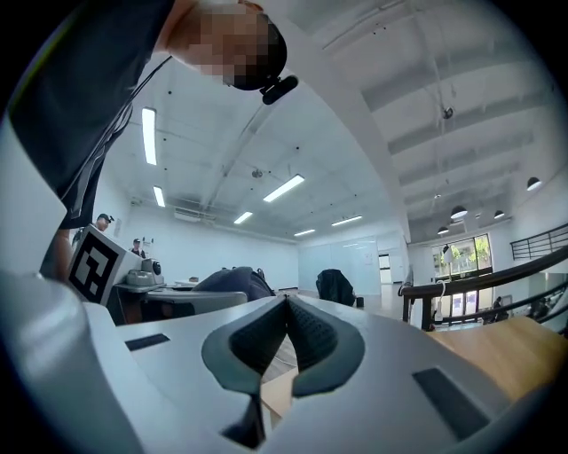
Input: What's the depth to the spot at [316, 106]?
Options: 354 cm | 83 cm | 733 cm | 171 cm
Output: 171 cm
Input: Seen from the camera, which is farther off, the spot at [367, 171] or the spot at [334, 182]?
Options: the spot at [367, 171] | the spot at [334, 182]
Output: the spot at [334, 182]
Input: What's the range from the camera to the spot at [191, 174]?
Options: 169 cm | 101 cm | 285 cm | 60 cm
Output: 285 cm
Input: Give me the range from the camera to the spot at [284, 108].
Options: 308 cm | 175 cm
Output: 175 cm
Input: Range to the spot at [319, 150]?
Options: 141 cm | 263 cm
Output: 263 cm
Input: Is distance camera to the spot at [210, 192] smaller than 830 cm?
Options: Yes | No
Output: Yes
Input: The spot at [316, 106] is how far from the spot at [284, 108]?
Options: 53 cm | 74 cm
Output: 53 cm
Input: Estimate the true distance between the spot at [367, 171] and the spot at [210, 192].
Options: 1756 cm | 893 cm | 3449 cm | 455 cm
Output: 455 cm
